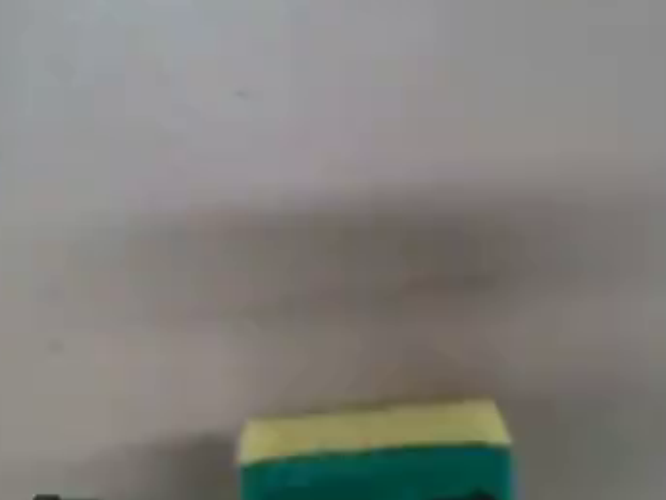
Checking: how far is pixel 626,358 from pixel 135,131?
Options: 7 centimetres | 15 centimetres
15 centimetres
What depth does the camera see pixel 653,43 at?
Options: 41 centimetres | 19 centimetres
19 centimetres
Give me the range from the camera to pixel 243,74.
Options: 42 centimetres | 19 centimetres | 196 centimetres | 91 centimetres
19 centimetres
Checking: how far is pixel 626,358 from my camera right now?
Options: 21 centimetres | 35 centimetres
21 centimetres
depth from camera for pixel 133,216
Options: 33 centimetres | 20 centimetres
20 centimetres
